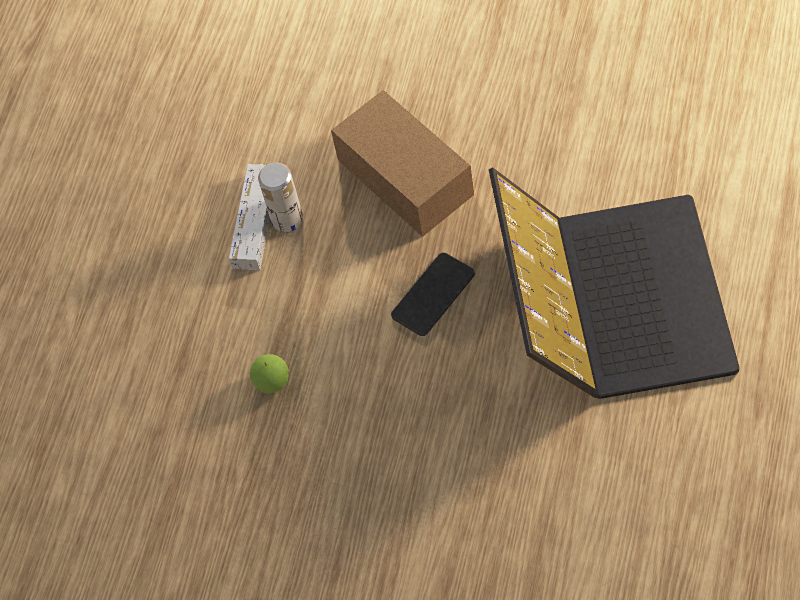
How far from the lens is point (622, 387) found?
2755 millimetres

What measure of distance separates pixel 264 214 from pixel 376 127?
231mm

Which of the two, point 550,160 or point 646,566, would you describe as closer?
point 646,566

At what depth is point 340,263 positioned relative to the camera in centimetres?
293.1

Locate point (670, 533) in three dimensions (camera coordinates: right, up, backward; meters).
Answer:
(0.394, -0.340, -2.644)

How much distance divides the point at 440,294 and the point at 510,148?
11.87 inches

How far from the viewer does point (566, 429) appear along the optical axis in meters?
2.744

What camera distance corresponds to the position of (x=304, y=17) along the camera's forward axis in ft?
10.468

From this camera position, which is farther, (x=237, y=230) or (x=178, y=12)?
(x=178, y=12)

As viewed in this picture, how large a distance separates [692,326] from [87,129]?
1.092 m

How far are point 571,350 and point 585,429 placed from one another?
12.2cm

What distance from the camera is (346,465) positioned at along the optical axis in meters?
2.752

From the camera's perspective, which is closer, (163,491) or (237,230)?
(163,491)

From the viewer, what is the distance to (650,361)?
277.1 cm

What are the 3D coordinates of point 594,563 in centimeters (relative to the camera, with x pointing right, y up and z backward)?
(28.2, -38.3, -263.3)

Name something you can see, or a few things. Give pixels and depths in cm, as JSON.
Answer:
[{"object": "box", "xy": [250, 224], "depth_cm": 294.7}]

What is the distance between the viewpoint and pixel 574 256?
9.443ft

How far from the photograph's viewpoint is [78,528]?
9.012 feet
